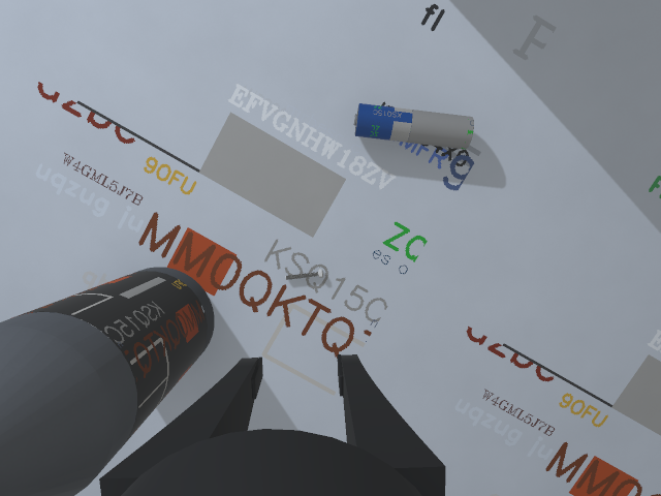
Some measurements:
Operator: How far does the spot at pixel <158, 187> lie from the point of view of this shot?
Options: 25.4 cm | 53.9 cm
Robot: 25.4 cm
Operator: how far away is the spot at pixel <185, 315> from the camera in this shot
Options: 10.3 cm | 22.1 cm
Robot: 22.1 cm
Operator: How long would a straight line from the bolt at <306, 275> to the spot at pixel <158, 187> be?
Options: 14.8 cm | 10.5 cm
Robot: 10.5 cm
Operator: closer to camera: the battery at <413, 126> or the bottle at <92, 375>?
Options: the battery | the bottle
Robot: the bottle
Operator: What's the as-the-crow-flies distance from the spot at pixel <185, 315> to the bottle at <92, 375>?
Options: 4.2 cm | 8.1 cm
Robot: 8.1 cm
